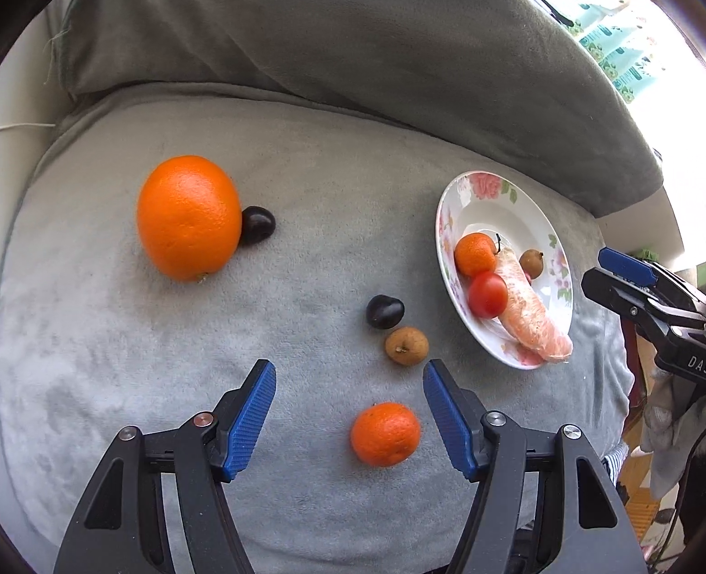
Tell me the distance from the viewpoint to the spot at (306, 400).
It's about 6.1 inches away.
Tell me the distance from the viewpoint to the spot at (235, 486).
It's about 4.9 inches away.
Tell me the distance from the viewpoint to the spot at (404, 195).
It's about 8.8 inches away.
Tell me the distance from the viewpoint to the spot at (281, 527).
It's about 4.9 inches away.
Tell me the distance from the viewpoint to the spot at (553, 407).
It's about 8.3 inches away.
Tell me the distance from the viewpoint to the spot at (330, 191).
It's about 8.0 inches away.
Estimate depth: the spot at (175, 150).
6.8 inches, roughly.
